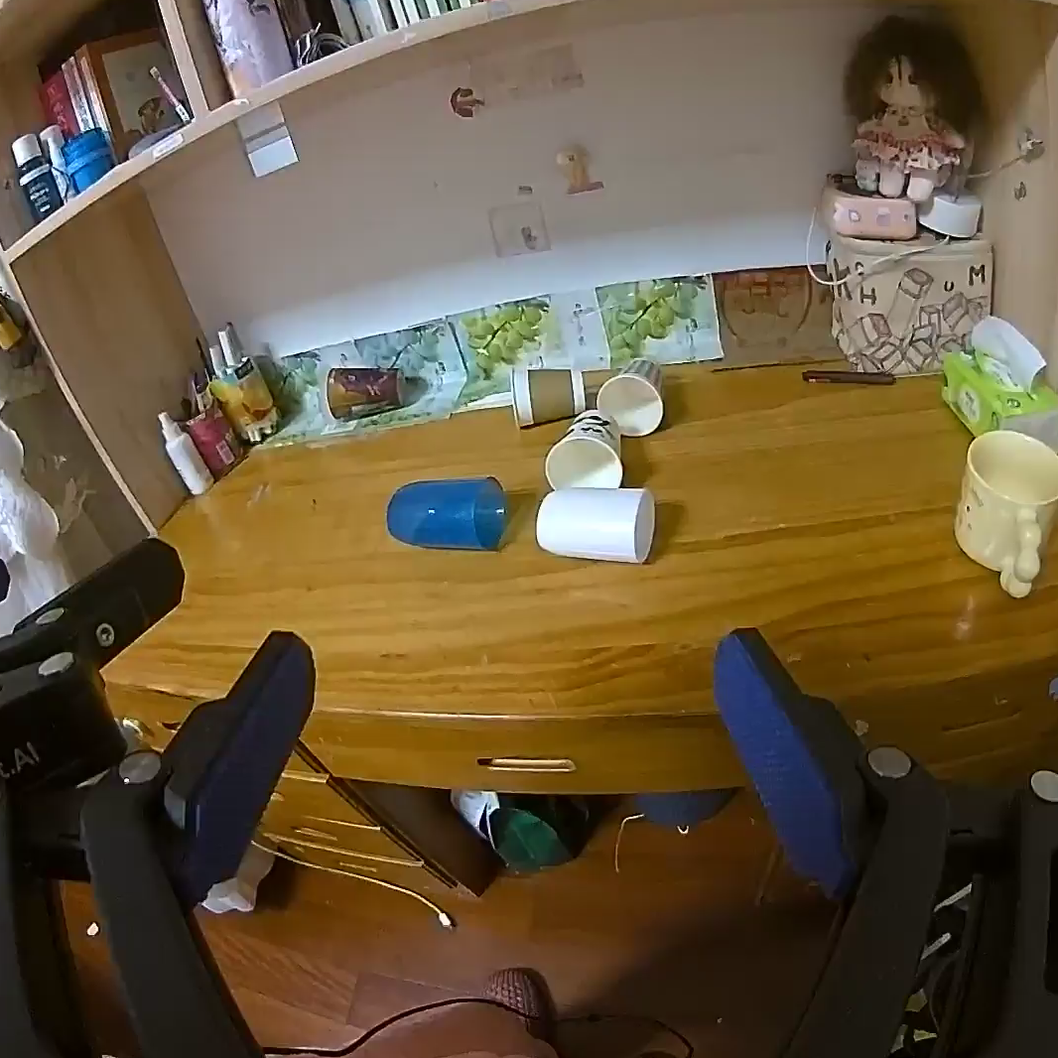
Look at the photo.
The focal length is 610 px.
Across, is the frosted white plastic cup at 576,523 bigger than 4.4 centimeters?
yep
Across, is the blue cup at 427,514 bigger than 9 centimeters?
nope
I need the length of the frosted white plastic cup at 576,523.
9.7 centimeters
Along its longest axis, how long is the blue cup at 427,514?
11.3 centimeters
